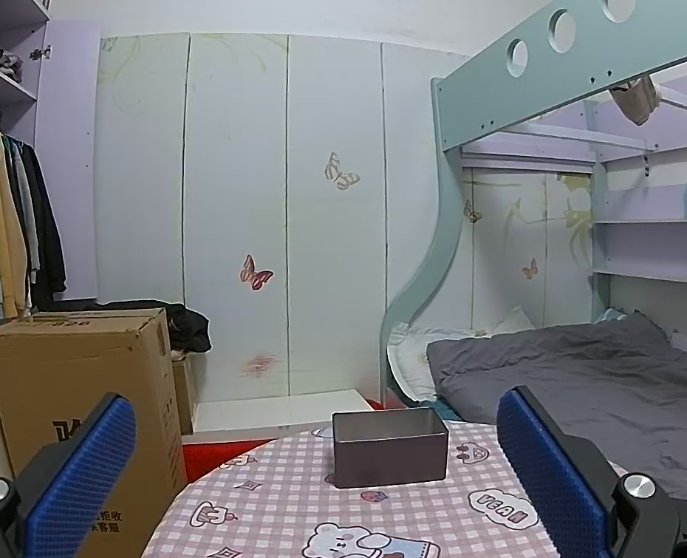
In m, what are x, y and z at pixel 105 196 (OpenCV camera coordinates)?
(-0.892, -0.305, 1.536)

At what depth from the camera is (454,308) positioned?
6.181 ft

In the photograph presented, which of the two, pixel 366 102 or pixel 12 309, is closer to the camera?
pixel 12 309

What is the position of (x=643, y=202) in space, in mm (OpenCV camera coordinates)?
(1368, -333, 1739)

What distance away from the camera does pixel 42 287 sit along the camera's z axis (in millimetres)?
1278

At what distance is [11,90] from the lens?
46.64 inches

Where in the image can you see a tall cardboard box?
[86, 399]

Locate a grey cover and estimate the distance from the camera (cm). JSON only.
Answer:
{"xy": [610, 384], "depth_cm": 125.0}

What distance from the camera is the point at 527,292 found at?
6.437ft

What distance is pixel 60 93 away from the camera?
1.380 metres

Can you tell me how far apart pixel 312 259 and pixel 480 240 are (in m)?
0.723

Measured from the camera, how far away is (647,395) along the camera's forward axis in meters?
1.109

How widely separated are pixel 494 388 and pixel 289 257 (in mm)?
879

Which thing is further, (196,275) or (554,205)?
(554,205)

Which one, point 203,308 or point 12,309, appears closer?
point 12,309

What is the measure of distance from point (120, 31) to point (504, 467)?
1931mm

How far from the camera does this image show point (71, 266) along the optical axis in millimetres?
1446

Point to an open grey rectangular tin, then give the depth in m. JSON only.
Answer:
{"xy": [388, 447], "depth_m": 0.522}

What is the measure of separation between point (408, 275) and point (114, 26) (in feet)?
5.240

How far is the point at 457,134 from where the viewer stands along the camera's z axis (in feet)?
5.395
